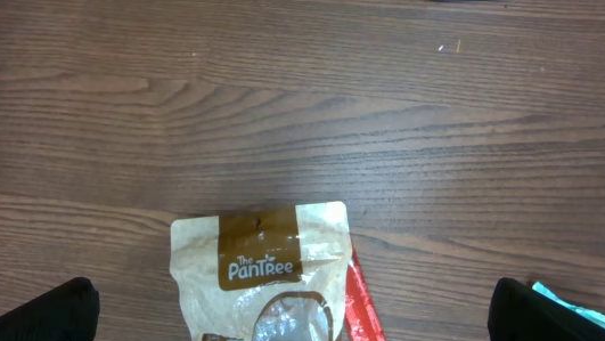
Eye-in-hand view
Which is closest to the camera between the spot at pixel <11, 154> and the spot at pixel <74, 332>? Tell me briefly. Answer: It's the spot at pixel <74, 332>.
